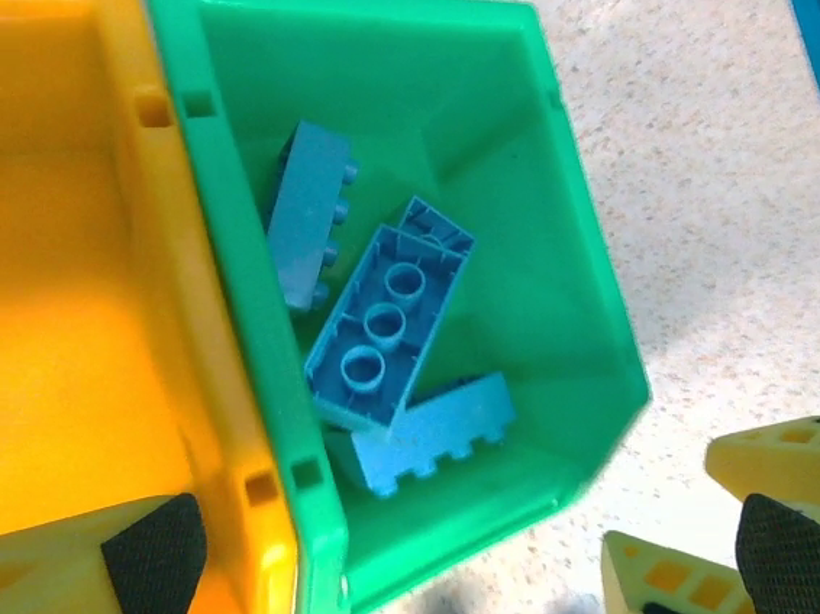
[request] What depth would a depth sensor at the camera report for the green container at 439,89? No need to be exact.
[reply] 209 mm
[request] To point the jaws dead-on at the green container, how much should they move horizontally and vertically in the tool frame? No need to be exact.
[reply] 13 mm to the left, 55 mm up
[request] how far in front of the tool tip is the light blue lego at 442,423, along the approach
No need to be exact.
[reply] 92 mm
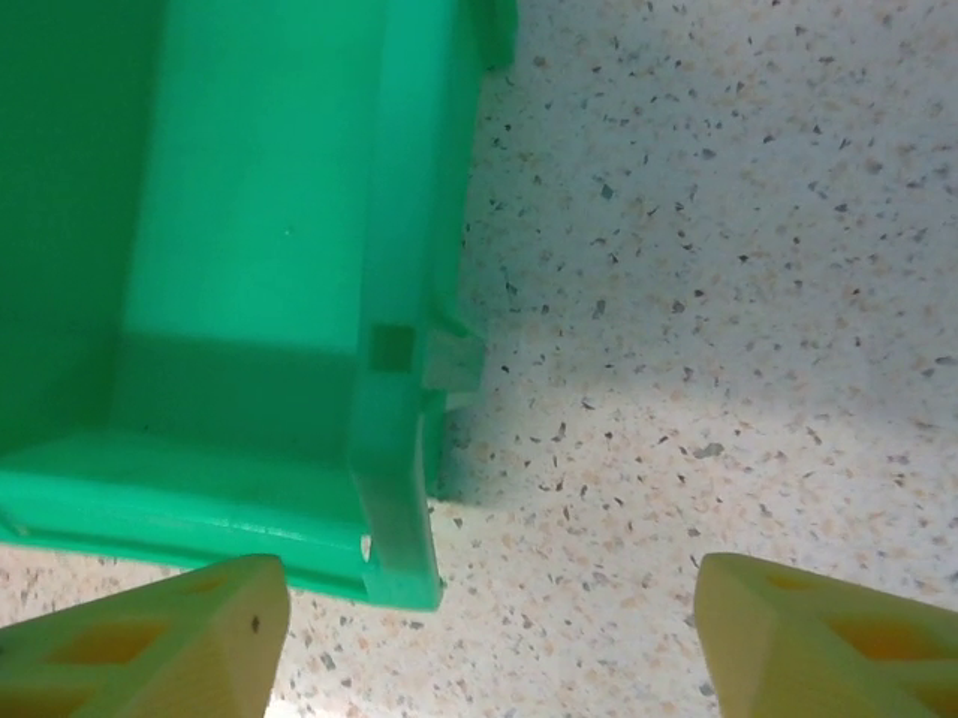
[request] What depth would a depth sensor at the camera report for the green plastic bin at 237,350? No need to be exact.
[reply] 171 mm
[request] To point the jaws dead-on at the green plastic bin, how much should they move horizontally and vertically in the tool frame? No need to be exact.
[reply] 73 mm to the left, 0 mm up
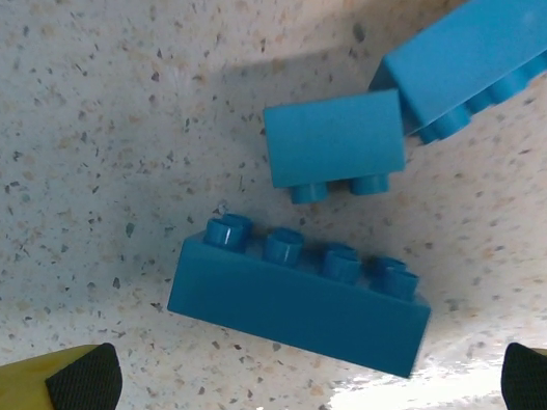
[request] What depth would a depth sensor at the camera report for the blue lego at 313,300? No need to be exact.
[reply] 98 mm
[request] To point the jaws dead-on at the blue lego at 313,300, how much should they move horizontally and vertically in the tool frame? No need to be exact.
[reply] 0 mm to the right, 11 mm up
